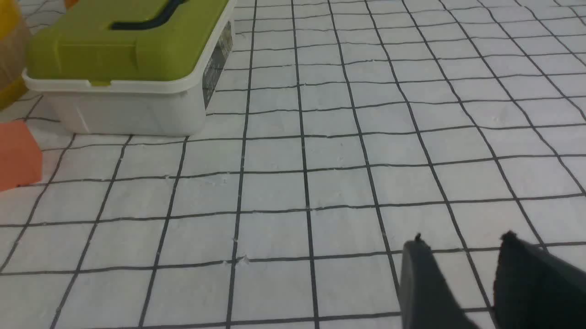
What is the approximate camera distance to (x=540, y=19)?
19.66 inches

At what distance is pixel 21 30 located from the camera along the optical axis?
16.63 inches

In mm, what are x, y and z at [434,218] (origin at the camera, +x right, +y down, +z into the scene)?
(95, 33, 297)

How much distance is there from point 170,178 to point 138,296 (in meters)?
0.106

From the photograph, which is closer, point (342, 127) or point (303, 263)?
point (303, 263)

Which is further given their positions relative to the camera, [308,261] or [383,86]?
[383,86]

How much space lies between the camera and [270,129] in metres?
0.382

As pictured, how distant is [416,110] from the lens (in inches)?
15.40

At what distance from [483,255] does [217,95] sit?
29.0 cm

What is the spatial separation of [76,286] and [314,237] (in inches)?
6.30

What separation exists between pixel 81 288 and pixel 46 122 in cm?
21.3

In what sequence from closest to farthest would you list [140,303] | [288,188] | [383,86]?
[140,303]
[288,188]
[383,86]

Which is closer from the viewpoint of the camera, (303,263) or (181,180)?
(303,263)

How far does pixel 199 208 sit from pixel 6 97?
26.6 cm

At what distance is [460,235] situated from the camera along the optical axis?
0.938ft

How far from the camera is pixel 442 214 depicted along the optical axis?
29.9 centimetres

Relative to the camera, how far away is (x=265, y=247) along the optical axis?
28.6 cm

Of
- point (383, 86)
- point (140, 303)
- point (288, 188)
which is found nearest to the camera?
point (140, 303)

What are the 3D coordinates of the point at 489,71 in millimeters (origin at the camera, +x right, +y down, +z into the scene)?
(195, -105, 433)

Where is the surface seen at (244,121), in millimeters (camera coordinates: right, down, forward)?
(-54, -48, 392)

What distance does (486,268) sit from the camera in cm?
26.6

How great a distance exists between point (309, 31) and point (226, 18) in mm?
138

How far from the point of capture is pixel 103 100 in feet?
1.141
